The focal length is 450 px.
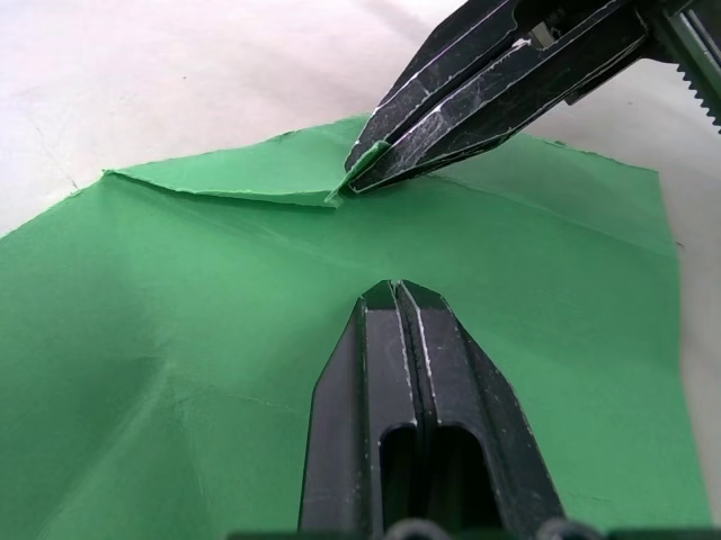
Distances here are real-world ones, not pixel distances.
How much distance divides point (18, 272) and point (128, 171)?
3.6cm

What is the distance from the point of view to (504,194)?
128mm

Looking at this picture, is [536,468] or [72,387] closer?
[536,468]

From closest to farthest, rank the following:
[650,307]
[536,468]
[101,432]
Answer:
[536,468]
[101,432]
[650,307]

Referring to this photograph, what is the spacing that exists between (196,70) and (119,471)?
0.124 m

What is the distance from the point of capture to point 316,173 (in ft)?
0.377

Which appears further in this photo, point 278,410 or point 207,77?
point 207,77

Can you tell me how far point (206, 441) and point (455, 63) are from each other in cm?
9.5

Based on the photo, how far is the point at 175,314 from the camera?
91mm

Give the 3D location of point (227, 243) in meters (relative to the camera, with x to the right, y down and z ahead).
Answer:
(-0.031, -0.006, 0.103)

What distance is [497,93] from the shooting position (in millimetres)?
95

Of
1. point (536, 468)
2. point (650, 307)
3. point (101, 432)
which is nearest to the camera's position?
point (536, 468)

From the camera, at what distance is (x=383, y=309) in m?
0.074

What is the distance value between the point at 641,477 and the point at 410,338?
0.197ft

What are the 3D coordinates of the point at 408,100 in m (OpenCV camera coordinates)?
(0.011, -0.040, 0.104)

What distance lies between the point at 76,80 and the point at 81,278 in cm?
8.0

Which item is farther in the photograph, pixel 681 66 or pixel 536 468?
pixel 681 66

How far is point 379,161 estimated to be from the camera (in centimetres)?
10.8

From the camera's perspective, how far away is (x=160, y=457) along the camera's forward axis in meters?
0.078

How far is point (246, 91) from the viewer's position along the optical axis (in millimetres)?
144

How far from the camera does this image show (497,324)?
3.99 inches

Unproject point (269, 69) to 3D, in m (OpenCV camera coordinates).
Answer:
(-0.032, -0.069, 0.153)

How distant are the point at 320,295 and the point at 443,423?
0.164ft
